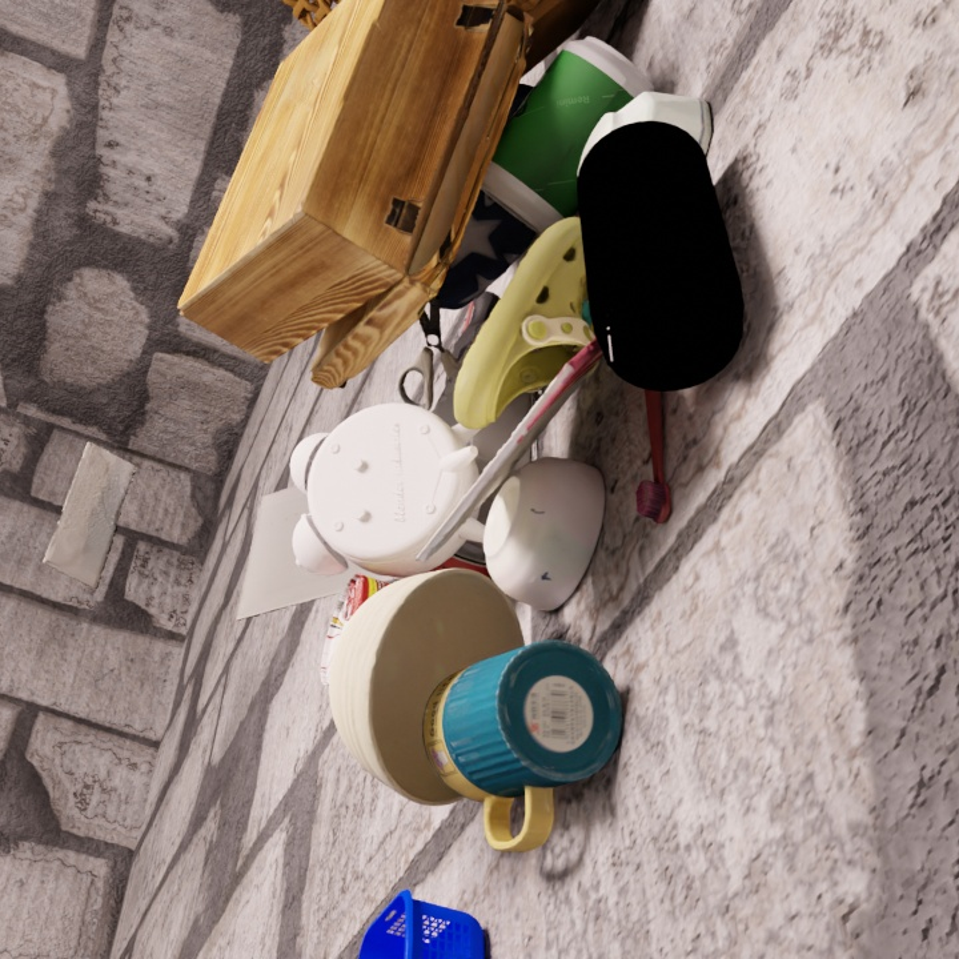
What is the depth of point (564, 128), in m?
0.928
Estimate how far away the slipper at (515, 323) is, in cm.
88.7
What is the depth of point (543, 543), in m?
0.811
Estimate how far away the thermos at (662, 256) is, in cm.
73.2
